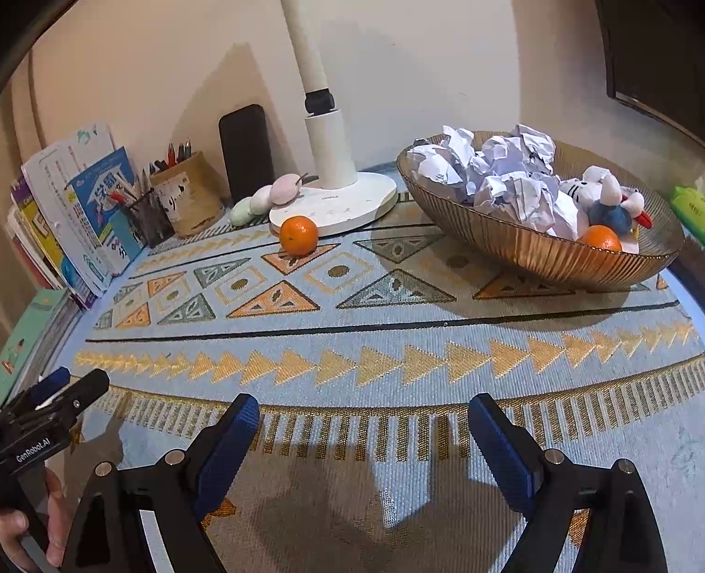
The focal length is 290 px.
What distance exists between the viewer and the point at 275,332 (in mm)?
203

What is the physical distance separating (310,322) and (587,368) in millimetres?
192

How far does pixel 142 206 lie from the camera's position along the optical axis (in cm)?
38.8

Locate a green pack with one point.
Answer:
[696, 212]

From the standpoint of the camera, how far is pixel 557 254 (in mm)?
120

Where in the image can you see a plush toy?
[604, 199]

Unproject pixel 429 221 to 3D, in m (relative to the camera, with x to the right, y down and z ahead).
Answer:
(0.077, -0.068, 0.278)

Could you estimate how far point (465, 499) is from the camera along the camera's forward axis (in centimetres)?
9.5

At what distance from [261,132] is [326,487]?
42.2 centimetres

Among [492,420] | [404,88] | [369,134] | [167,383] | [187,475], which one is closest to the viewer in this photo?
[187,475]

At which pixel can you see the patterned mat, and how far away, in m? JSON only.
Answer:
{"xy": [358, 328], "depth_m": 0.190}

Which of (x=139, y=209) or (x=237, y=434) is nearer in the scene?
(x=237, y=434)

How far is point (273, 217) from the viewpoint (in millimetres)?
322

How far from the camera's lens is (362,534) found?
0.092 meters

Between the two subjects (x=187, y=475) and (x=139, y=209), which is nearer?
(x=187, y=475)

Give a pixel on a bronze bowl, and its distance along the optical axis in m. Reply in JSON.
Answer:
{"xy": [534, 243], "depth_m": 0.124}

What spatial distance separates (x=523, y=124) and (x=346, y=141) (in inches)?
10.35

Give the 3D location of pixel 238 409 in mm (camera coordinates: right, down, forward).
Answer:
(-43, 44, 92)

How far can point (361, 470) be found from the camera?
11.8 cm

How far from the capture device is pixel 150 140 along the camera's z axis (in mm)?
373

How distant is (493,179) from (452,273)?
0.280 feet

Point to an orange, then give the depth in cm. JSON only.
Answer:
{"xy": [298, 235], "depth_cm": 25.4}
